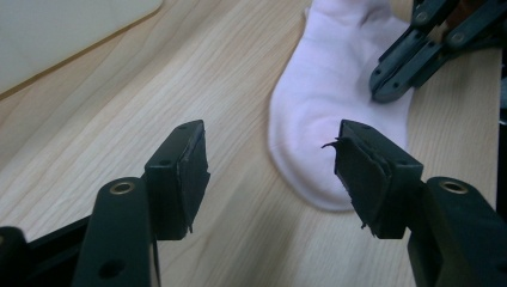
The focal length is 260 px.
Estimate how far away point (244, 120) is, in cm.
15.4
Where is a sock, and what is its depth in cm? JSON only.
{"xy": [353, 29], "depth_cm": 19.8}
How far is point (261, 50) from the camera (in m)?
0.19
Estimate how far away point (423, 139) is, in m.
0.16
